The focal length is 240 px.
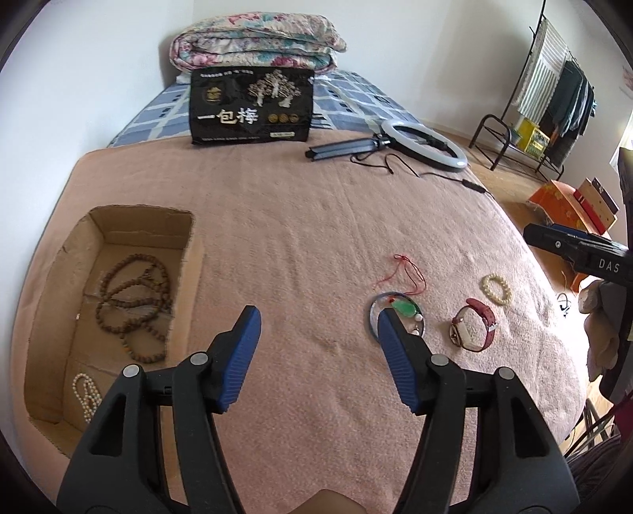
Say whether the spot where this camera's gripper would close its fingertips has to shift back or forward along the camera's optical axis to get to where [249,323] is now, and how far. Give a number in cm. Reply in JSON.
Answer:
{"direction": "back", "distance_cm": 3.4}

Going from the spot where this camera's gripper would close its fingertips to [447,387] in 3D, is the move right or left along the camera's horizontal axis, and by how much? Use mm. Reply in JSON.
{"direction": "right", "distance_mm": 40}

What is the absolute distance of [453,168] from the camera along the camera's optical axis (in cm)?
50.2

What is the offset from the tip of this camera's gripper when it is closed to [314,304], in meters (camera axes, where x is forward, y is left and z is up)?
(0.119, 0.003, -0.023)

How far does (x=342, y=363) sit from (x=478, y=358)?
176 millimetres

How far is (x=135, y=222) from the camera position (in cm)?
22.1

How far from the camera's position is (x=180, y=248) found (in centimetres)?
25.3

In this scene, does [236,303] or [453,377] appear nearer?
[453,377]

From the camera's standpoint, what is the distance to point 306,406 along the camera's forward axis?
18.4cm

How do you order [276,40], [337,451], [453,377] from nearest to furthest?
[453,377] → [337,451] → [276,40]

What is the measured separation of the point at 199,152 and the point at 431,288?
44.5cm

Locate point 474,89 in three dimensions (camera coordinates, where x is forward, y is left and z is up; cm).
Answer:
(139.1, -132.1, 134.2)

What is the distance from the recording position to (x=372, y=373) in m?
0.211

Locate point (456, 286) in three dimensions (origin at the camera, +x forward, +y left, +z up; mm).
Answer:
(293, -191, -51)

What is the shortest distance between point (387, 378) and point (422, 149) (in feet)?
1.577

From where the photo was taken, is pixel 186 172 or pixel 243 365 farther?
pixel 186 172

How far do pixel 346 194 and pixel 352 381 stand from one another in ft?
0.890

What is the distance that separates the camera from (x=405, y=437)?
0.171 m

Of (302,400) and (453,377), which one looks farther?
(302,400)

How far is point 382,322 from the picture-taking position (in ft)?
0.342

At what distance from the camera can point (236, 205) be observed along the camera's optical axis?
32.2cm

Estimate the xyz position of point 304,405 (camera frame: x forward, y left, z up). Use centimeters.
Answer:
(18.4, 1.1, -13.9)

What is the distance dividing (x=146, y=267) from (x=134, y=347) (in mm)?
95

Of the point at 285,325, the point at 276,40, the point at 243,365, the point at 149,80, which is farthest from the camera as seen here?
the point at 276,40

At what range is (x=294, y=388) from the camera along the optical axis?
0.631ft

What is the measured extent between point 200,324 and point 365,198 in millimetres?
295

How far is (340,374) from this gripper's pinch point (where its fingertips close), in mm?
115
